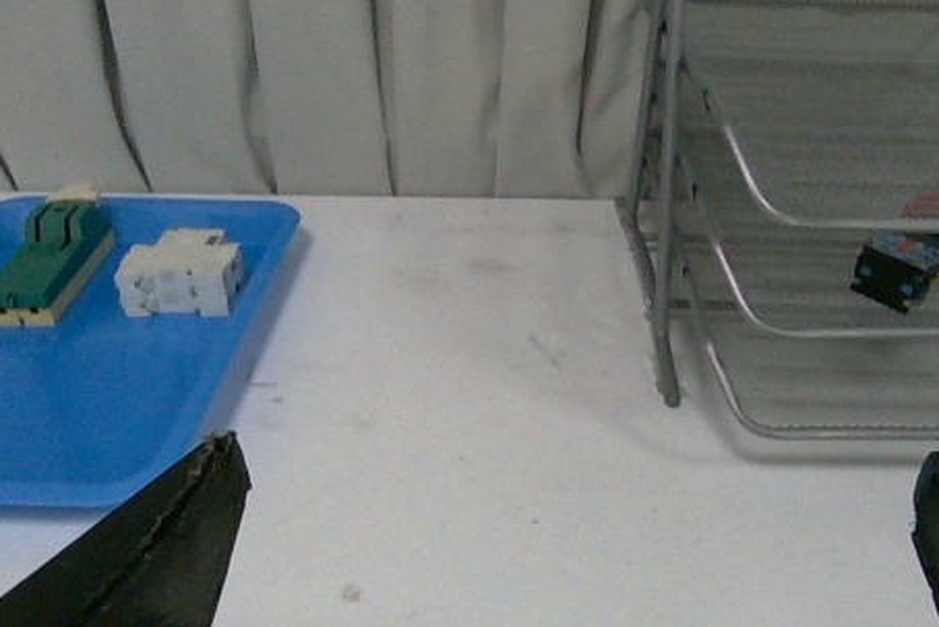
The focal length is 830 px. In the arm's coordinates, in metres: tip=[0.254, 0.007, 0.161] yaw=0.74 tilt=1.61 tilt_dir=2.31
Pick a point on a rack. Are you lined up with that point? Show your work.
Rack: pixel (669, 178)
Going straight down, the gripper lands: below the picture
Offset right in the picture ≈ 0.105 m
Offset up in the picture ≈ 0.400 m
Picture right, in the arm's axes = (cos(yaw), sin(yaw)) = (cos(0.74), sin(0.74)) = (0.738, 0.674)
Picture up, in the arm's axes = (-sin(yaw), cos(yaw)) = (-0.674, 0.738)
Move = offset right · picture right + offset up · picture up = 0.105 · (0.738, 0.674) + 0.400 · (-0.674, 0.738) = (-0.192, 0.366) m
Goal = tip + move = (0.254, 0.007) + (-0.192, 0.366) = (0.062, 0.373) m
Distance to move = √((-0.192)² + 0.366²) = 0.413 m
Lined up (within 0.02 m)? 0.413 ≥ 0.02, so no
